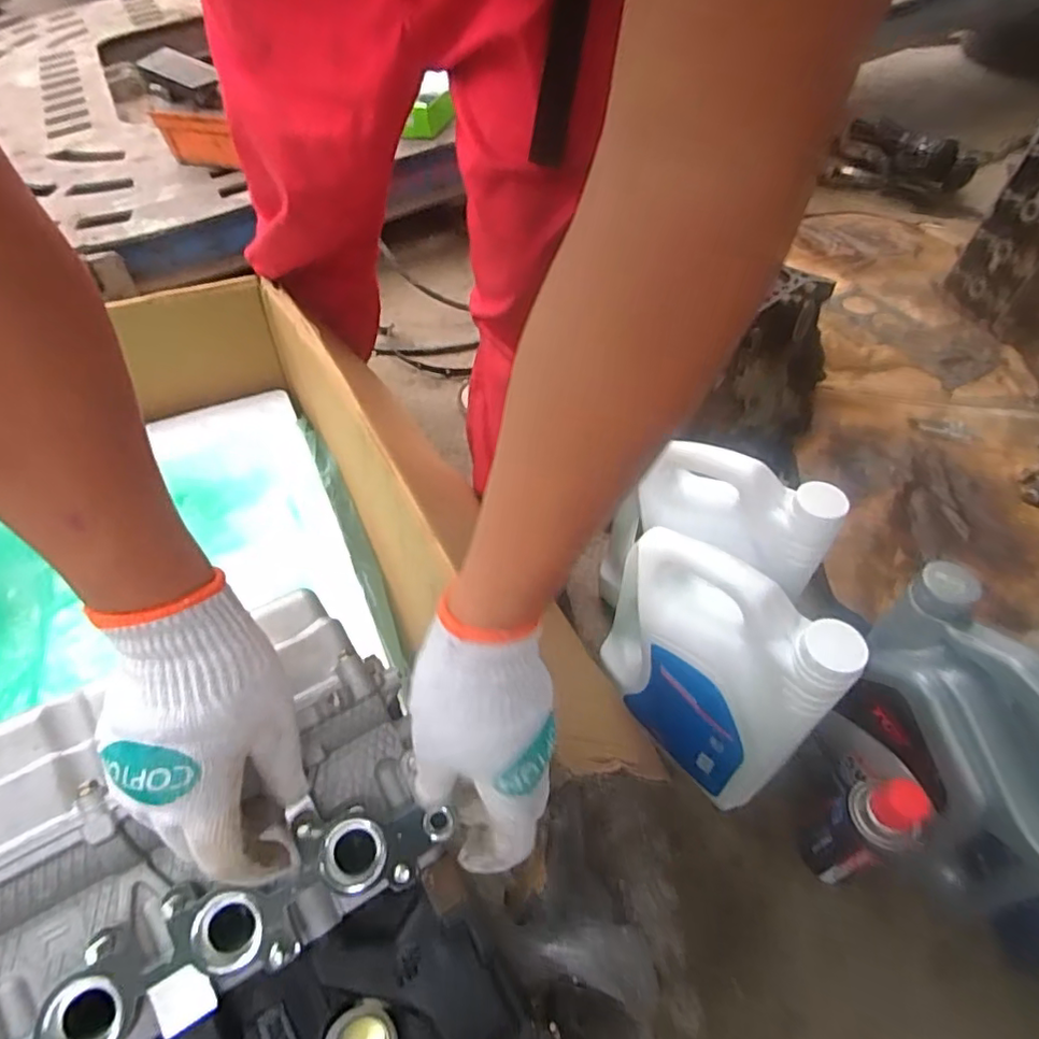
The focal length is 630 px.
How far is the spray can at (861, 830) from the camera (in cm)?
57.6
